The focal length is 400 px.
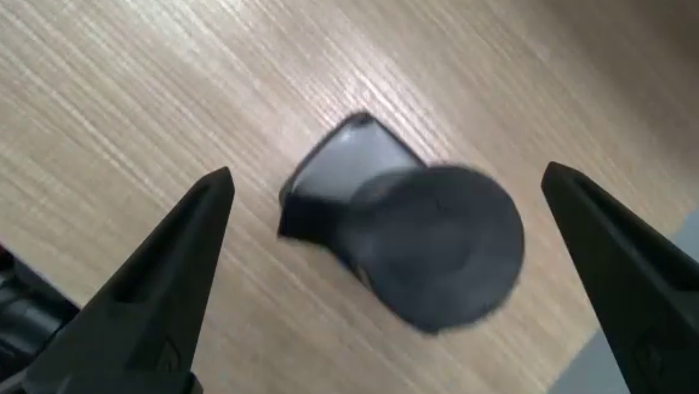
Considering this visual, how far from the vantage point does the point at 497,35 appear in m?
0.210

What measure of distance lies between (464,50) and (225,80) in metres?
0.122

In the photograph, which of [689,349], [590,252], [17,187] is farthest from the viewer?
[17,187]

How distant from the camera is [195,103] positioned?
0.189 metres

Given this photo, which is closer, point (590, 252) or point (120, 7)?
point (590, 252)

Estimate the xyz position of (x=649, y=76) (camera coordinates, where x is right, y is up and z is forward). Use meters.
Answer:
(0.171, 0.068, 0.223)

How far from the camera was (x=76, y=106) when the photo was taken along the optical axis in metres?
0.182

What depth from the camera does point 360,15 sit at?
19.9 centimetres

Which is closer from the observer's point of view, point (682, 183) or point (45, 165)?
point (45, 165)

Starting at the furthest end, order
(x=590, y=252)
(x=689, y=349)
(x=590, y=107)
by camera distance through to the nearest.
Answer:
1. (x=590, y=107)
2. (x=590, y=252)
3. (x=689, y=349)

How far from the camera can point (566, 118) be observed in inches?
8.52

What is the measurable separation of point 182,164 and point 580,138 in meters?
0.210

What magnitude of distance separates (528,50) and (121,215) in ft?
0.728

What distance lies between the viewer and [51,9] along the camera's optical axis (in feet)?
0.588

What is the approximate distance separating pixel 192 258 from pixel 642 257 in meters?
0.097

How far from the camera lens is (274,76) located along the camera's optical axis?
0.194 m

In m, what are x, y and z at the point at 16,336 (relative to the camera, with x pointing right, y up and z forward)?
(-0.547, -0.229, 0.655)

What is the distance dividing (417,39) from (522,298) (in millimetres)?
150

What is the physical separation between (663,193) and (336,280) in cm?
19.7

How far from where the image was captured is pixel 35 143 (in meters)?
0.180

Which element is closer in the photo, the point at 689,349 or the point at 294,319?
the point at 689,349

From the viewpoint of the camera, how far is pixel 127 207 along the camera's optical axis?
0.186 metres

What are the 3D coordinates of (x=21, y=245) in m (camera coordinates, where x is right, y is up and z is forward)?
(-0.148, -0.022, 0.180)
